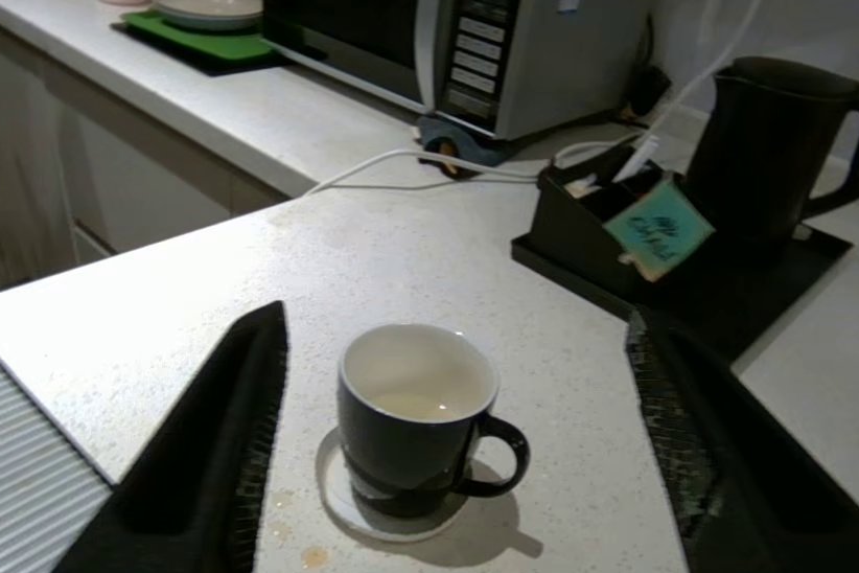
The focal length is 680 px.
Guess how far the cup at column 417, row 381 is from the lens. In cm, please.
41.6
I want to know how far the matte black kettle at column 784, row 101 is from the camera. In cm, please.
60.7
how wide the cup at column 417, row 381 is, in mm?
90
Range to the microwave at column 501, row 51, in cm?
75.9
